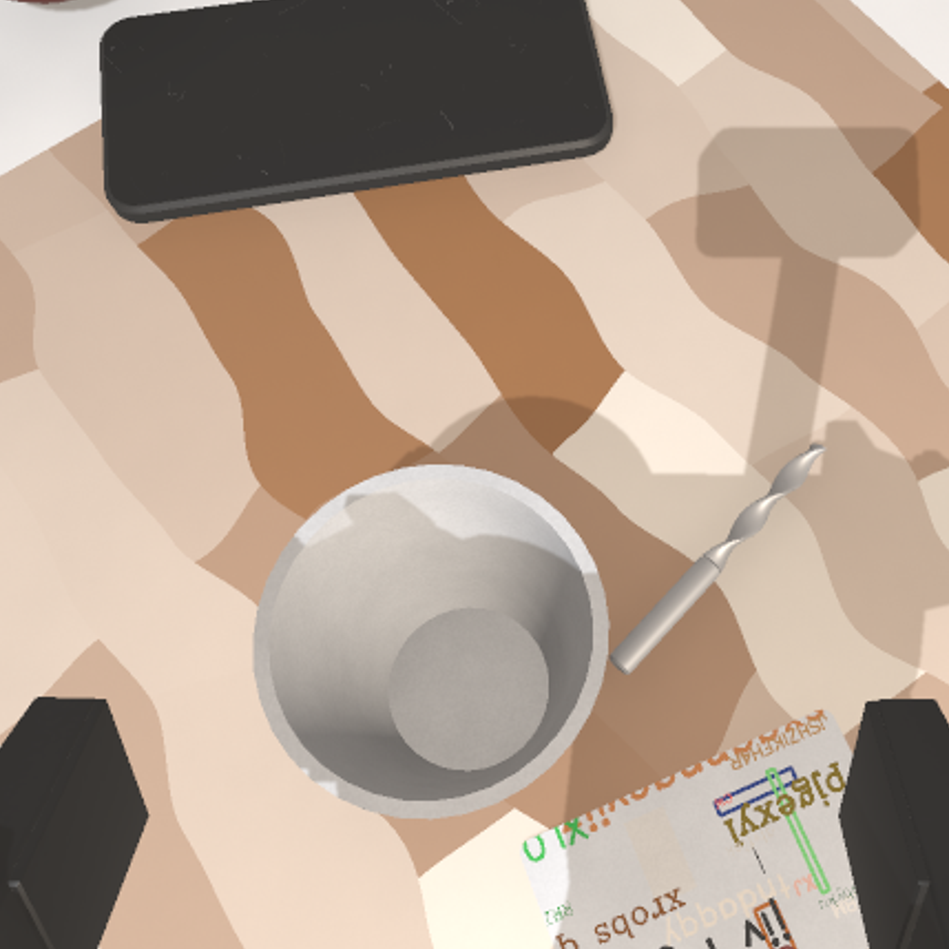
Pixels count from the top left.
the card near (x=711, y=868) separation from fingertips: 0.15 m
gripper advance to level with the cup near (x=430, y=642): 0.11 m
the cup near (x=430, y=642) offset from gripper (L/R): left by 0.03 m
